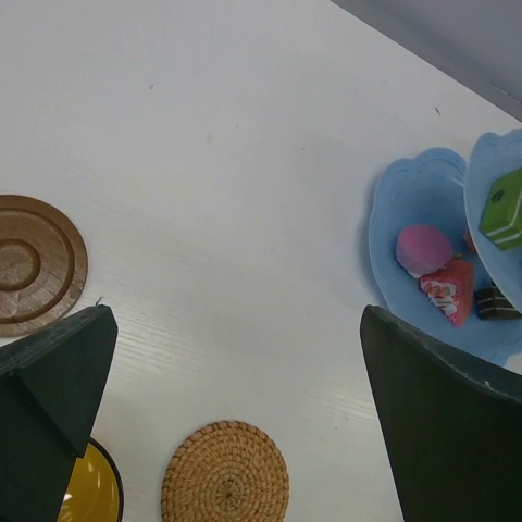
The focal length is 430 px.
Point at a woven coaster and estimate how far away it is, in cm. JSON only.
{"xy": [226, 472], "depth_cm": 34.0}
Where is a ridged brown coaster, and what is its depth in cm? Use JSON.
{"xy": [4, 263], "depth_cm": 31.7}
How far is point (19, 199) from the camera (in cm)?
33.1
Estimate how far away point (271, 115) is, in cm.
45.3
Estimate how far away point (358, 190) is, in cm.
47.1
